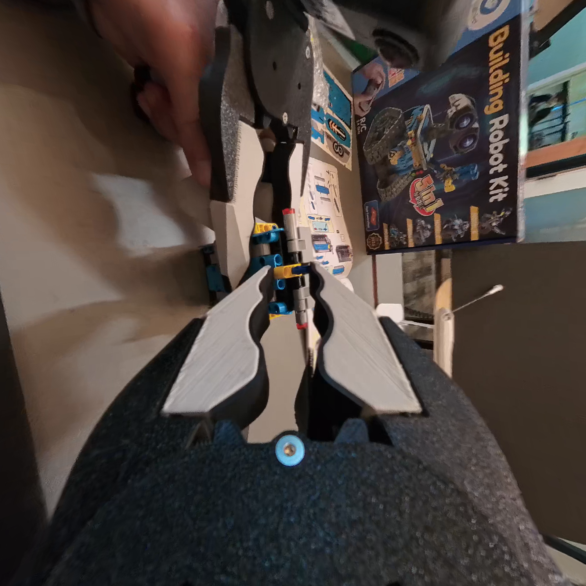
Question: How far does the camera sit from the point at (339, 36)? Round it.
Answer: 41 cm.

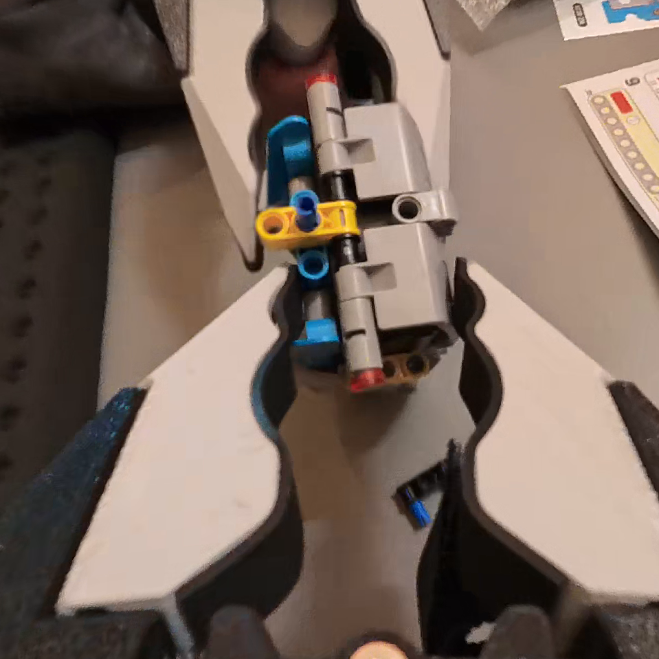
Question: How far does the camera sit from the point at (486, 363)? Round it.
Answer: 10 cm.

